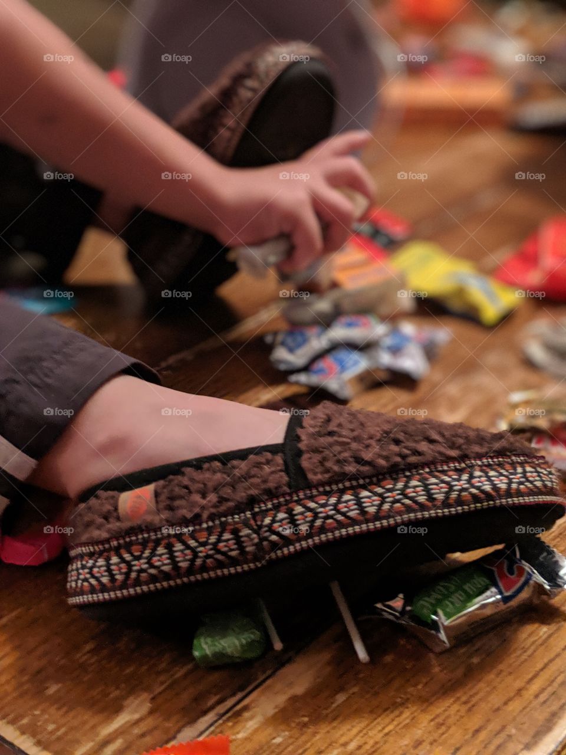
What's the range from the camera to the green candy wrapper at (228, 639), in cm? Just the number.

46.9

What's the range from the camera to the point at (142, 340), in cm? Just the number.

48.8

What's the range from the camera to the white lollipop stick at (349, 623), in cm? Just the number.

47.9

What's the range from the camera to the point at (538, 366), in cm? Just the number.

64.9

What's the range from the camera to the point at (492, 595), in cm? Just the number.

47.2

